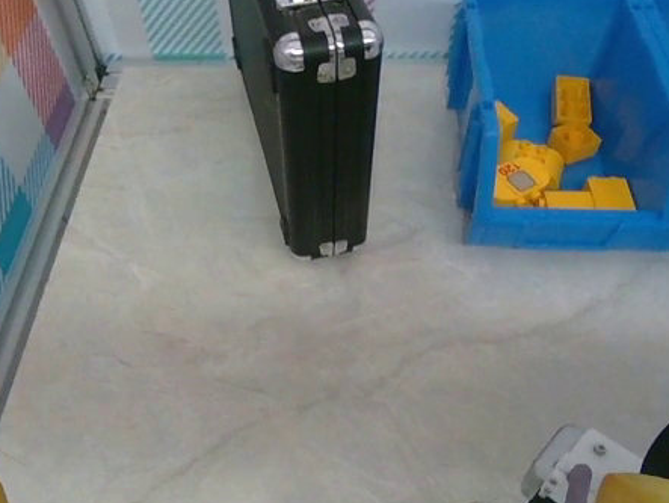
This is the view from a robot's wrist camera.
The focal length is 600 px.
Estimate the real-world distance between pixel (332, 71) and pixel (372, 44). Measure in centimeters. 2.7 cm
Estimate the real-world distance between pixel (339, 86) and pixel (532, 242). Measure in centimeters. 22.6 cm
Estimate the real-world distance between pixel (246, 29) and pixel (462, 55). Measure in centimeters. 20.8 cm
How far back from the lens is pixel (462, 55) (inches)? 22.3 in
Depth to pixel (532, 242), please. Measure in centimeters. 49.5 cm
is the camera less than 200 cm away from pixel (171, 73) Yes
